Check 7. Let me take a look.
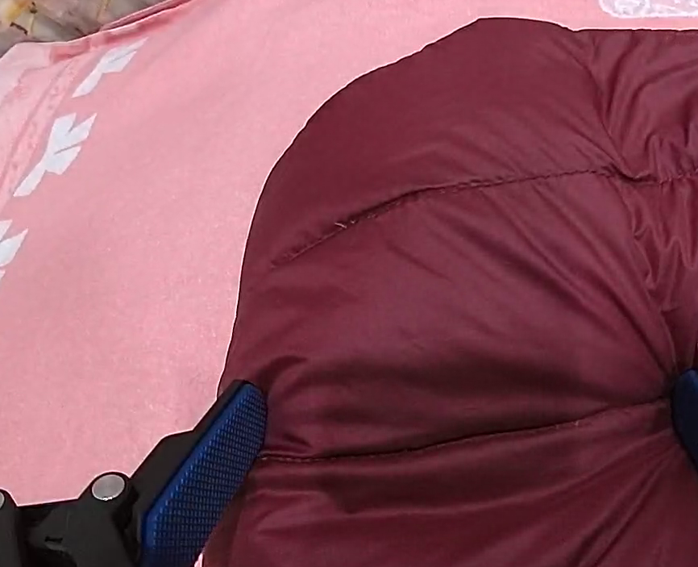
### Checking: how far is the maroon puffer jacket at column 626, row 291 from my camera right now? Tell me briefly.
Roughly 9.6cm from the viewpoint.

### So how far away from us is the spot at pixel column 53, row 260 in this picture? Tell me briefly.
Looks like 32.4cm.

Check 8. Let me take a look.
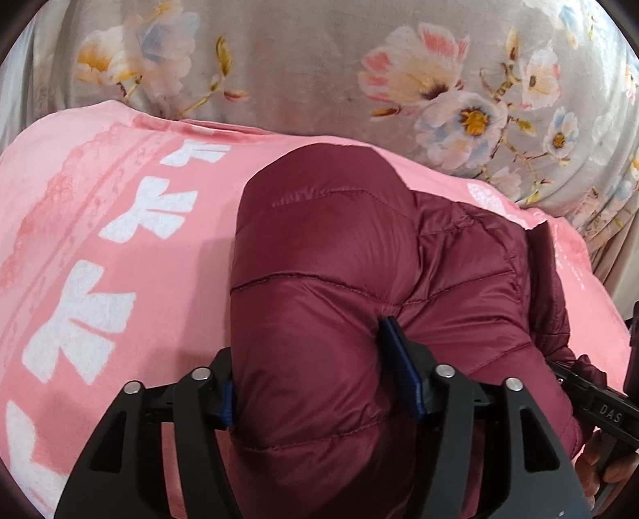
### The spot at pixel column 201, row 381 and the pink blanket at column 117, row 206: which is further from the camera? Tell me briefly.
The more distant is the pink blanket at column 117, row 206.

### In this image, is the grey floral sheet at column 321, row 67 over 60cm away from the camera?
no

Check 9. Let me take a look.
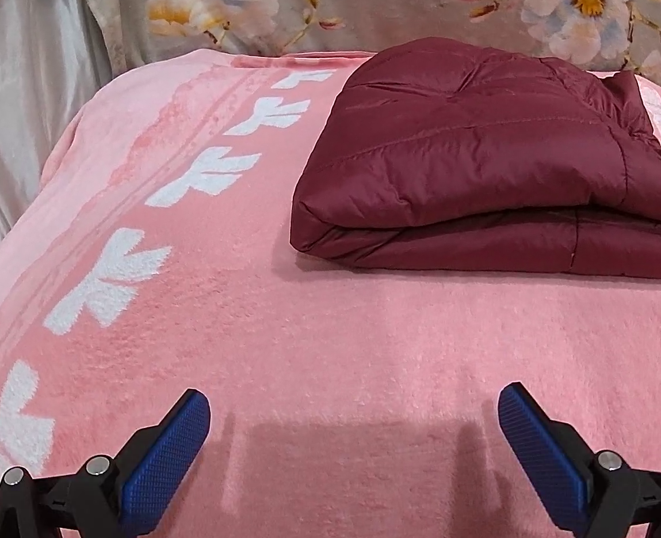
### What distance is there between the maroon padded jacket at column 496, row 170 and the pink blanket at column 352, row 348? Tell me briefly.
I get 10.4cm.

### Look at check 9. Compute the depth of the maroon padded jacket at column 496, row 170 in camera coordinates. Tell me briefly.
It's about 14.3cm away.

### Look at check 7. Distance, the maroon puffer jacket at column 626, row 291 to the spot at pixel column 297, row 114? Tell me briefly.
Approximately 25.2cm.

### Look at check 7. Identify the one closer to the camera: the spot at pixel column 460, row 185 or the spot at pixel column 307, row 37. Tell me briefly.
The spot at pixel column 460, row 185 is closest.

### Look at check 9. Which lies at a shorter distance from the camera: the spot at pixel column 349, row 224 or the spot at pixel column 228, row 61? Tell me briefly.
I'd say the spot at pixel column 349, row 224.

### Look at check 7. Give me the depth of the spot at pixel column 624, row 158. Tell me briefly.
10.5cm.

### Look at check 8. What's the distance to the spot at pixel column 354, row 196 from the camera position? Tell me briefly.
13.3cm.

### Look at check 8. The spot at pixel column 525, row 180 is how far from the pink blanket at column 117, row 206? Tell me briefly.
Around 83.3cm, point to point.

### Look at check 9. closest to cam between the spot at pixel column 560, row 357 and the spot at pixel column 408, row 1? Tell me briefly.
Should be the spot at pixel column 560, row 357.

